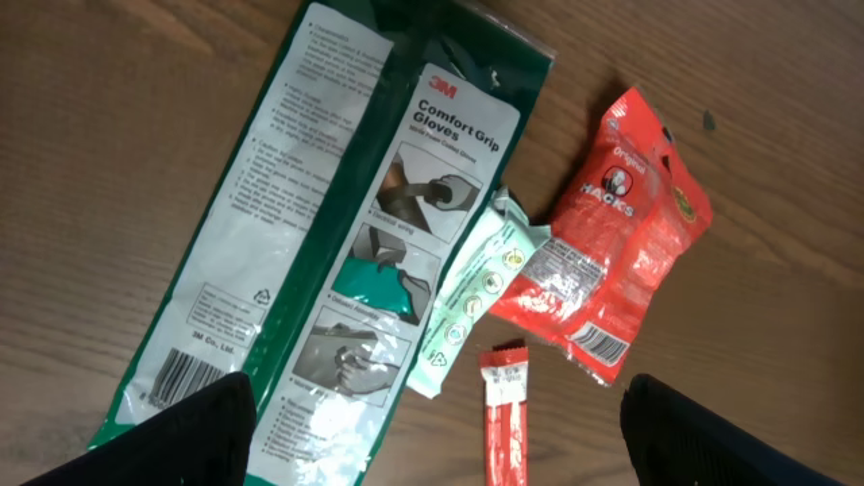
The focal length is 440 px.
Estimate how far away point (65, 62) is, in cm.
21.0
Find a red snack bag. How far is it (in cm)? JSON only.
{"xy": [631, 216], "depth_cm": 26.2}
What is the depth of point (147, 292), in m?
0.229
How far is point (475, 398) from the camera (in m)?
0.290
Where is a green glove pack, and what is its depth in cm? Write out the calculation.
Pixel: (382, 130)
Endpoints: (213, 193), (434, 296)
Apparent size = sqrt((434 - 213)**2 + (296 - 193)**2) = 244 px
True size ~ 12.7 cm
Depth = focal length * true size / apparent size = 440 * 12.7 / 244 = 22.9 cm
